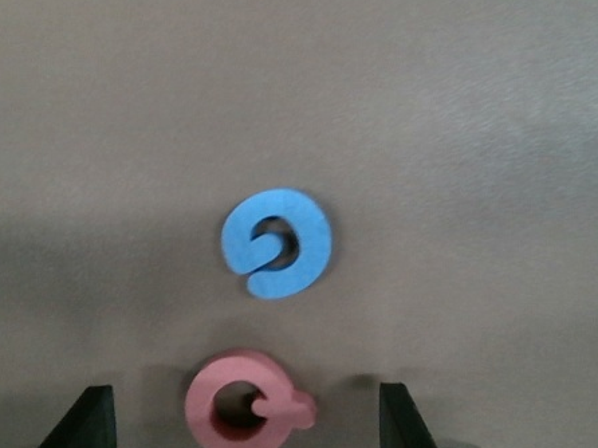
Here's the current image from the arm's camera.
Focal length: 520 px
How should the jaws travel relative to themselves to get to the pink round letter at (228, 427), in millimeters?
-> Left 6mm, down 9mm, back 1mm.
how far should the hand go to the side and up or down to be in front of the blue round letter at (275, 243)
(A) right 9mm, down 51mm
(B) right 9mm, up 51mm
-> (B) right 9mm, up 51mm
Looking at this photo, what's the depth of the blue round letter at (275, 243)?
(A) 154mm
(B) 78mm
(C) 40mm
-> (A) 154mm
